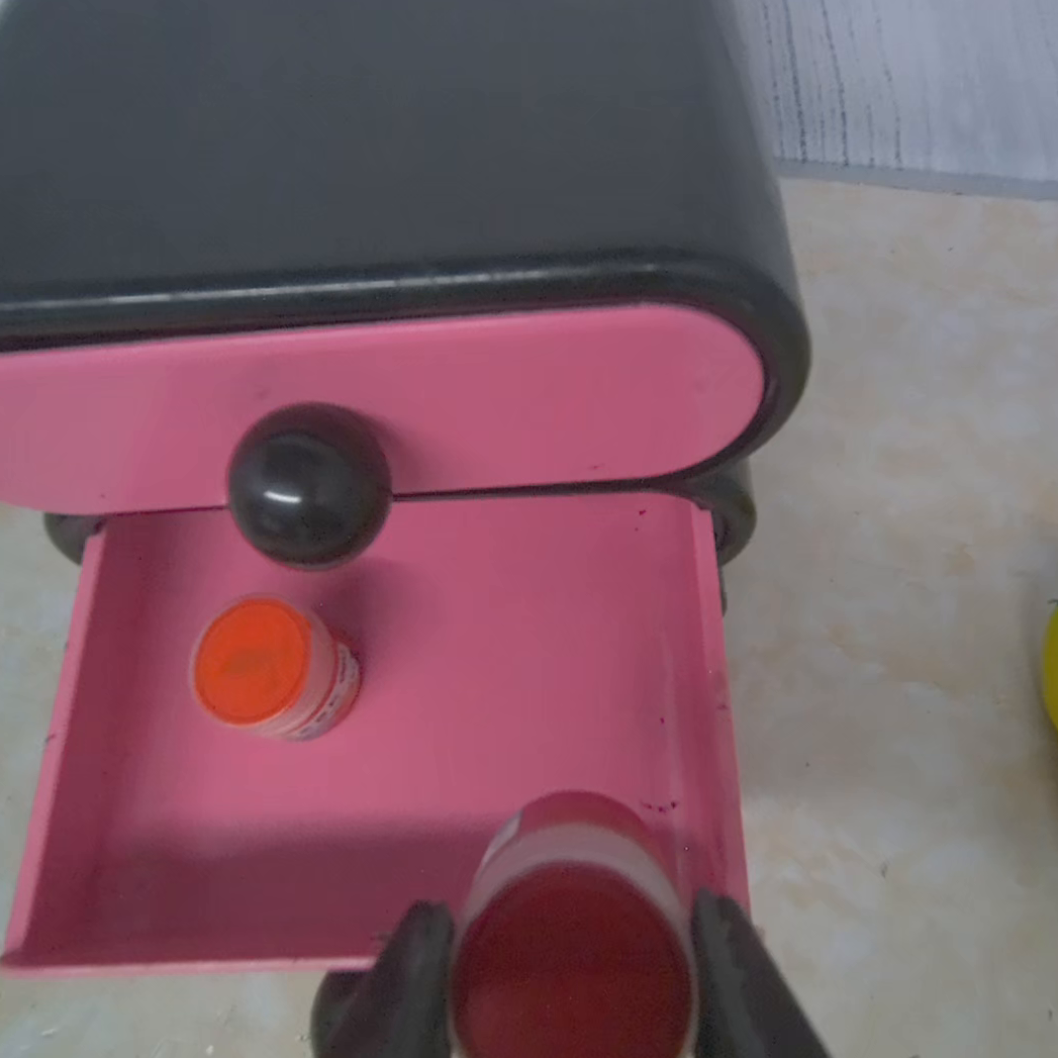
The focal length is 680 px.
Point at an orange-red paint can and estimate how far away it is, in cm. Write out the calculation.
Position in the image: (261, 668)
Opposite edges: (202, 637), (347, 706)
Size in the image = √((347 - 202)² + (706 - 637)²) = 161 px
Physical size ≈ 4.0 cm
Depth = focal length · physical size / size in the image = 680 · 4.0 / 161 = 16.9 cm
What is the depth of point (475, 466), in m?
0.149
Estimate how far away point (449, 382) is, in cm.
12.8
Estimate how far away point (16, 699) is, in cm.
27.6
